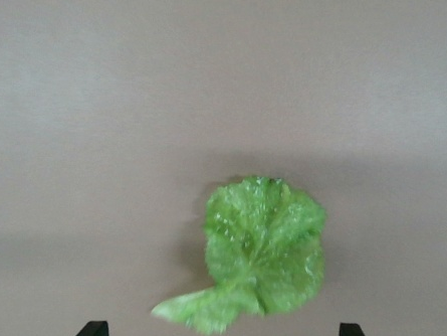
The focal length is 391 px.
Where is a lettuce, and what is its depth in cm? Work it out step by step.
Pixel: (265, 254)
Edge pixels: (219, 332), (292, 188)
Apparent span = √((292 − 219)² + (332 − 188)²) = 161 px
True span ≈ 14.6 cm
Distance from the camera = focal length × true span ÷ apparent span = 391 × 14.6 ÷ 161 = 35.5 cm
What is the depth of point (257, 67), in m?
0.323
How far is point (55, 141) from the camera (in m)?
0.306
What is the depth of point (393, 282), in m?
0.380
